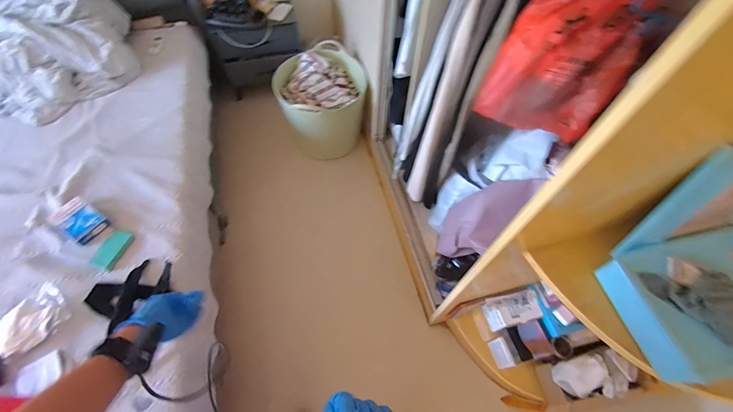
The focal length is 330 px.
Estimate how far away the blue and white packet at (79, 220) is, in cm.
105.3
